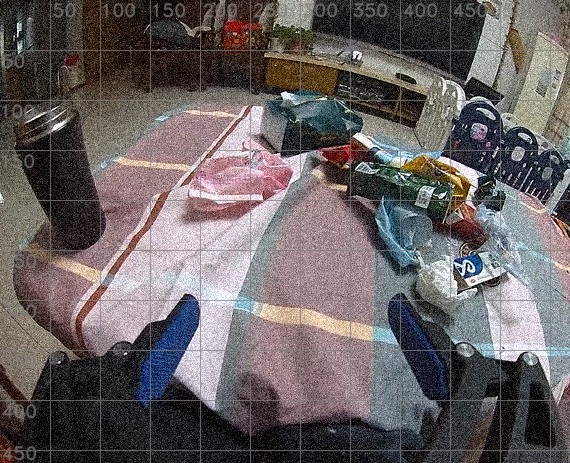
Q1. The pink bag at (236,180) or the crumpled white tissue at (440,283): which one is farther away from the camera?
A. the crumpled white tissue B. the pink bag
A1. B

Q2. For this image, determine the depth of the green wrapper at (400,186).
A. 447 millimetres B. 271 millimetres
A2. B

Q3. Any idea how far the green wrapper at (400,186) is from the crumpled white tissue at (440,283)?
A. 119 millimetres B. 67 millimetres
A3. A

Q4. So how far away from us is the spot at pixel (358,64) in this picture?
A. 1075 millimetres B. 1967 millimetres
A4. B

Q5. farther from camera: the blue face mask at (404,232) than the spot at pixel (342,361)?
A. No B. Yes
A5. B

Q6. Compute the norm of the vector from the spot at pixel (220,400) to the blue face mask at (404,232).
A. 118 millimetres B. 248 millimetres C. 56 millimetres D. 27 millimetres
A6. B

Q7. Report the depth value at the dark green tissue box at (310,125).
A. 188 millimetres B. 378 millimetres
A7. B

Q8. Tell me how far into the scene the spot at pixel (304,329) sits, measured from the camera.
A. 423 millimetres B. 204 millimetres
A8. B

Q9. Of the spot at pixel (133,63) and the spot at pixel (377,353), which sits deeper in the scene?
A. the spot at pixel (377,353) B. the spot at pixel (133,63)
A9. B

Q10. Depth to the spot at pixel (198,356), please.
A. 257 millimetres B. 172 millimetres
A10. B

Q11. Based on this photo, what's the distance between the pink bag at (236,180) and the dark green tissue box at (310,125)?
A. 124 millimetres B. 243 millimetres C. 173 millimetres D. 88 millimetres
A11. C

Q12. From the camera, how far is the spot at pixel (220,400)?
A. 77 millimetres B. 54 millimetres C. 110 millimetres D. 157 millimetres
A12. D

